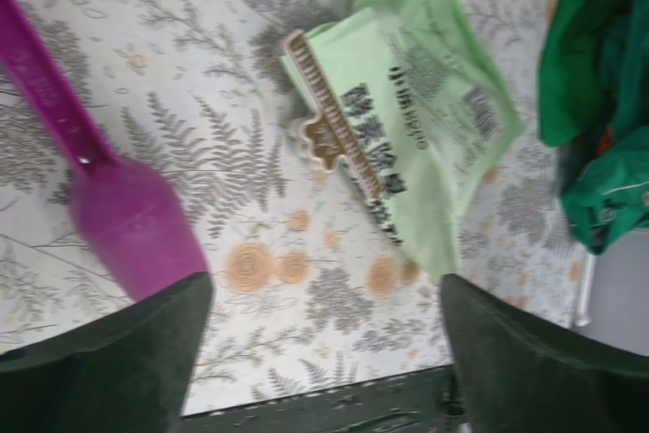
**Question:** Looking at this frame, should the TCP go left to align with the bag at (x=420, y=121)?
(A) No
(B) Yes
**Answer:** A

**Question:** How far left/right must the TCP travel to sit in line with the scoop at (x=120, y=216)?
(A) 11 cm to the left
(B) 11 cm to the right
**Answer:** A

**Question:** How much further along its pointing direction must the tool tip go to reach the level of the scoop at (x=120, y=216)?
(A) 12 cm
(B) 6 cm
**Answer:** B

